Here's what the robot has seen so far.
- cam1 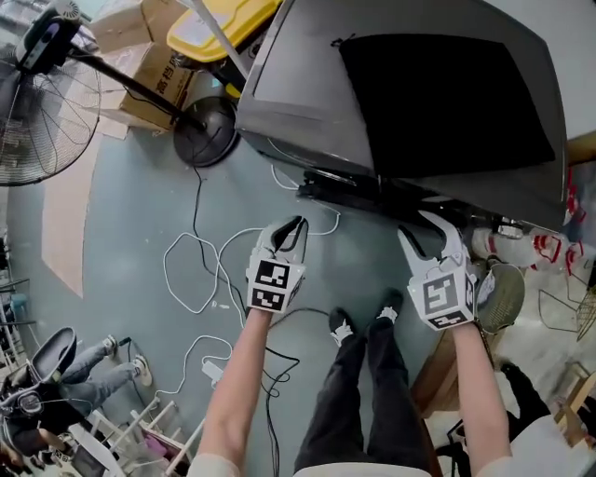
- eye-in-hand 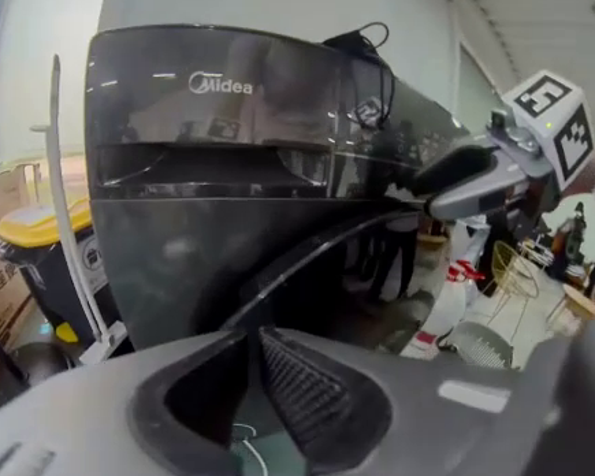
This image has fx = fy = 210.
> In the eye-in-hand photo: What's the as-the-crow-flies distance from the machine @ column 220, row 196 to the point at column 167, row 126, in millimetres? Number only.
65
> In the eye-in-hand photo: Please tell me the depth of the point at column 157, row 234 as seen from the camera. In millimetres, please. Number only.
140
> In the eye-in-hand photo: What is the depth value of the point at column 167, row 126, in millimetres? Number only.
112
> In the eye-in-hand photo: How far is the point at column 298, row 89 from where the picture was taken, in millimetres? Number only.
140
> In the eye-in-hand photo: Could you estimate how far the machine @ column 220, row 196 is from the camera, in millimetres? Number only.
150
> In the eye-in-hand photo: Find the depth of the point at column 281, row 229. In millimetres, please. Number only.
186
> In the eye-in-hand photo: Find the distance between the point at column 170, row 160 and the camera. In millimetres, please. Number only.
122
